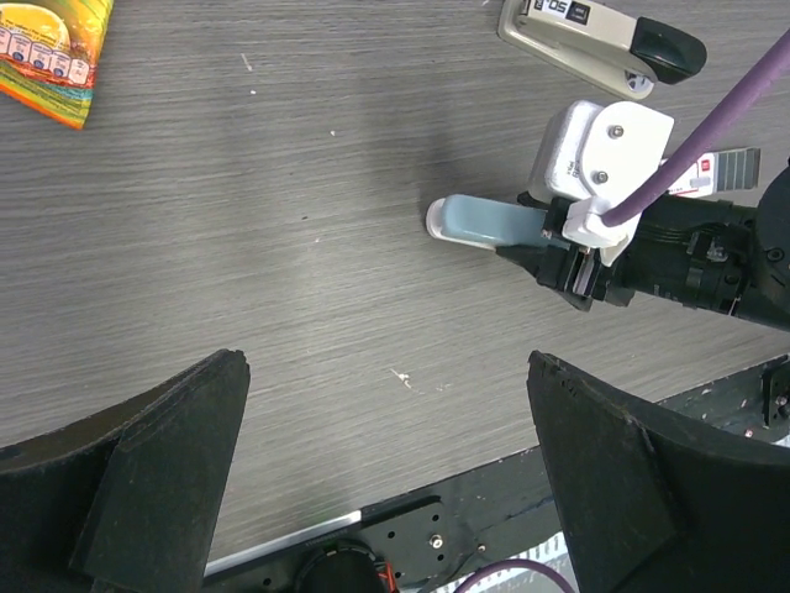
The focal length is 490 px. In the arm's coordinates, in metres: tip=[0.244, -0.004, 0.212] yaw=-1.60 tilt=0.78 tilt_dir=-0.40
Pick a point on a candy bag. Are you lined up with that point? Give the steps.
Candy bag: pixel (51, 37)
Going straight down, the gripper lands at: (288, 282)
Gap right in the picture ≈ -0.121 m
Gap up in the picture ≈ 0.135 m
Picture right, in the arm's axes = (cos(yaw), sin(yaw)) = (cos(-1.60), sin(-1.60)) = (-0.029, -1.000)
Picture up, in the arm's axes = (-sin(yaw), cos(yaw)) = (1.000, -0.029)
Move = gap right × picture right + gap up × picture up = -0.121 × (-0.029, -1.000) + 0.135 × (1.000, -0.029) = (0.139, 0.117) m
Target = tip + move = (0.244, -0.004) + (0.139, 0.117) = (0.383, 0.113) m
Distance to move = √(0.139² + 0.117²) = 0.182 m
Lined up (within 0.02 m)? 0.182 ≥ 0.02, so no
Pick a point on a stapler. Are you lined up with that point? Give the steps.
Stapler: pixel (619, 52)
Going straight down, the gripper lands at: (288, 282)
Gap right in the picture ≈ 0.234 m
Gap up in the picture ≈ 0.165 m
Picture right, in the arm's axes = (cos(yaw), sin(yaw)) = (cos(-1.60), sin(-1.60)) = (-0.029, -1.000)
Picture up, in the arm's axes = (-sin(yaw), cos(yaw)) = (1.000, -0.029)
Move = gap right × picture right + gap up × picture up = 0.234 × (-0.029, -1.000) + 0.165 × (1.000, -0.029) = (0.158, -0.239) m
Target = tip + move = (0.244, -0.004) + (0.158, -0.239) = (0.402, -0.243) m
Distance to move = √(0.158² + (-0.239)²) = 0.287 m
Lined up (within 0.02 m)? 0.287 ≥ 0.02, so no
